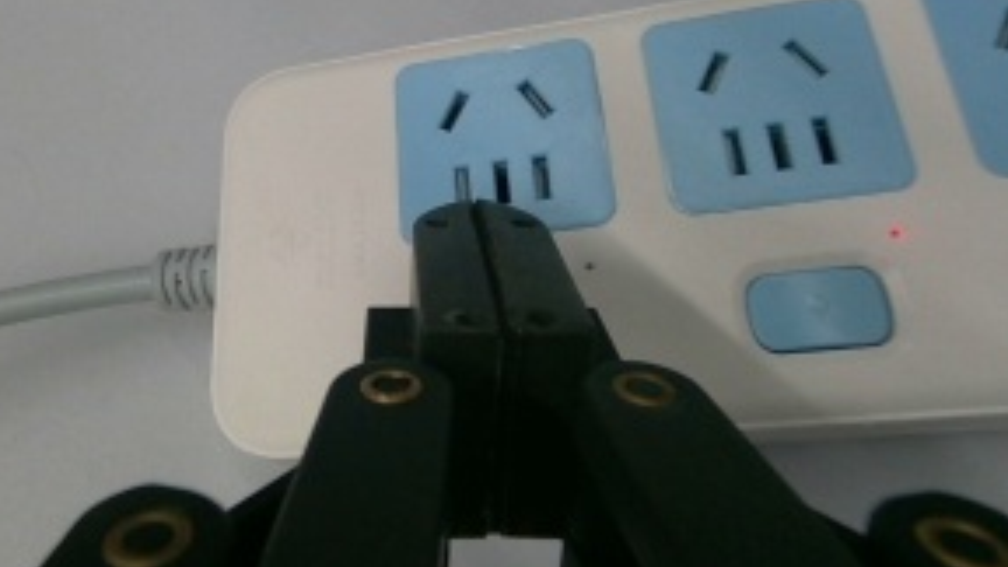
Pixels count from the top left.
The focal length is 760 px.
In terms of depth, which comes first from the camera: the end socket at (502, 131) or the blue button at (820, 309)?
the blue button
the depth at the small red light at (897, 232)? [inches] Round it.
4 in
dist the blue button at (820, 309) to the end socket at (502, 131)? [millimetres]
53 mm
